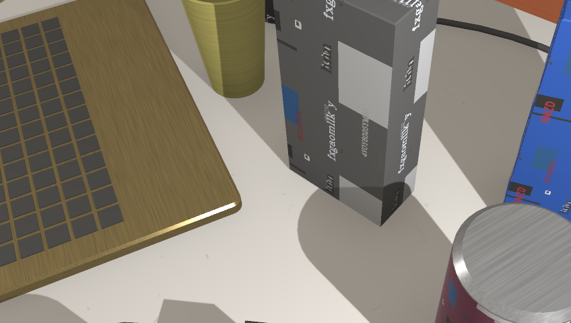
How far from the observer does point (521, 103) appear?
529mm

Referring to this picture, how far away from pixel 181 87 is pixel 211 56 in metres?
0.048

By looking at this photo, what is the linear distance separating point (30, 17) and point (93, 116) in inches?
6.45

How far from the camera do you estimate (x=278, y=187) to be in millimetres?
490

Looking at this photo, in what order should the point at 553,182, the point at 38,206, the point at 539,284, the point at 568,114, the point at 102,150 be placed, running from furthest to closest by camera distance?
the point at 102,150, the point at 38,206, the point at 553,182, the point at 568,114, the point at 539,284

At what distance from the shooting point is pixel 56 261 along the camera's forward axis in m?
0.447

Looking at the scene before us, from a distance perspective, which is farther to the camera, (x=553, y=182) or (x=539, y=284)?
(x=553, y=182)

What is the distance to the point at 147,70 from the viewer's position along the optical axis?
1.862ft

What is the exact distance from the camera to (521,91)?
53.7cm

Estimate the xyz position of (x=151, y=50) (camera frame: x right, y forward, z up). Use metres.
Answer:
(-0.119, 0.585, 0.099)

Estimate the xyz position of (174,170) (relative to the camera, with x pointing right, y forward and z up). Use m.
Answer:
(-0.083, 0.492, -0.007)

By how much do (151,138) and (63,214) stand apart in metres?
0.089

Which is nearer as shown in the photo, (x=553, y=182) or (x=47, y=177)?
(x=553, y=182)

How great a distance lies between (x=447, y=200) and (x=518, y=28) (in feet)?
0.687

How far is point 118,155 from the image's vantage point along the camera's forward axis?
1.659 feet

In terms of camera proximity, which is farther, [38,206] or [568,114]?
[38,206]

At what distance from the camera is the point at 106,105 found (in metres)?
0.543

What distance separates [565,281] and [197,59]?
39.1 cm

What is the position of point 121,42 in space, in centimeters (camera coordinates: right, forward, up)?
(-14.9, 59.6, 10.9)

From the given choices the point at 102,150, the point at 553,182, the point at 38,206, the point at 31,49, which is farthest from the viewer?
the point at 31,49

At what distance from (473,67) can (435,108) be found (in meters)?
0.060

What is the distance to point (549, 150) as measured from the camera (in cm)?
39.0

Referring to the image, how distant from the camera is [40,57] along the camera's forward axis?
58.8cm
